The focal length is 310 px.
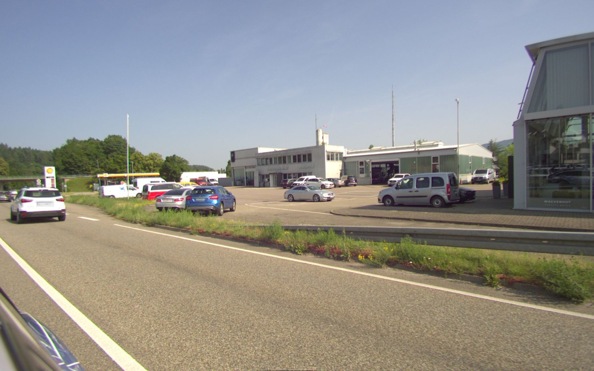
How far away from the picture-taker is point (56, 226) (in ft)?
44.9

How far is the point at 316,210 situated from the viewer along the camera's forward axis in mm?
18073

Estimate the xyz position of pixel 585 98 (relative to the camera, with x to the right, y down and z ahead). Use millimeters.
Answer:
(10946, -3140, 11542)

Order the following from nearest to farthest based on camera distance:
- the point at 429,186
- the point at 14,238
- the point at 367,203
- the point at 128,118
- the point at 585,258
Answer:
the point at 585,258
the point at 14,238
the point at 429,186
the point at 367,203
the point at 128,118

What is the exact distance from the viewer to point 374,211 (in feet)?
51.1

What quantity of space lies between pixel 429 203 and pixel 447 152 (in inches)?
1150

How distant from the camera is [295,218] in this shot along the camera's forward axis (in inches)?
571

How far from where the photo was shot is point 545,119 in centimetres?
1211

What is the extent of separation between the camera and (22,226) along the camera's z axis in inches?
506

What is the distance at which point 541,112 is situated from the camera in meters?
12.1

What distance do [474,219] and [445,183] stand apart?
3945 millimetres

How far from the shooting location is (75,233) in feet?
35.9

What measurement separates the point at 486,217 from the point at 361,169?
39.0m

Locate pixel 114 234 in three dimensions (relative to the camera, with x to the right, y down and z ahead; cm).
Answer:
(-615, 169, 1067)

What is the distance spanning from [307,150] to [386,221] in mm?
39825

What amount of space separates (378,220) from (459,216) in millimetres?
3199

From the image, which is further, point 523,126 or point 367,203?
point 367,203

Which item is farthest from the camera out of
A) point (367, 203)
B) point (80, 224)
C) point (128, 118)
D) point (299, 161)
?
point (299, 161)

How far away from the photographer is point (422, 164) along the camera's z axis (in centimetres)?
4351

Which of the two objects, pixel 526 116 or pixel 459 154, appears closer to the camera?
pixel 526 116

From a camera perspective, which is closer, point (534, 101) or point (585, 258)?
point (585, 258)

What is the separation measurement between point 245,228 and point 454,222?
24.9ft

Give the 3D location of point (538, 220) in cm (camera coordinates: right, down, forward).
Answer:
(842, 121, 1057)
